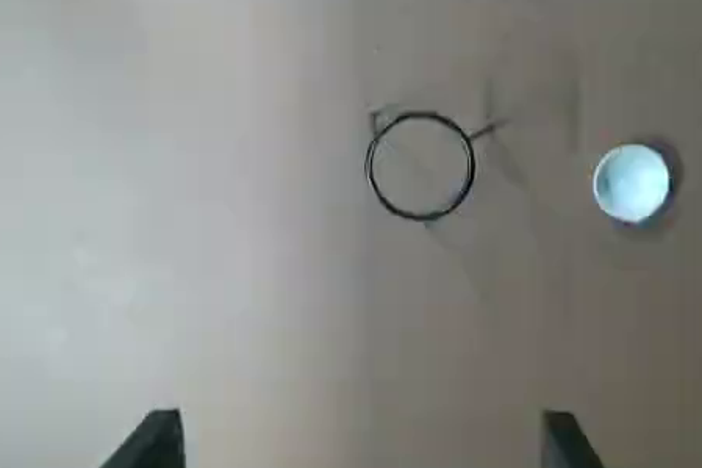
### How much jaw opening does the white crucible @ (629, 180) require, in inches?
approximately 3 inches

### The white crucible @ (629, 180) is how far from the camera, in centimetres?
approximately 55 centimetres

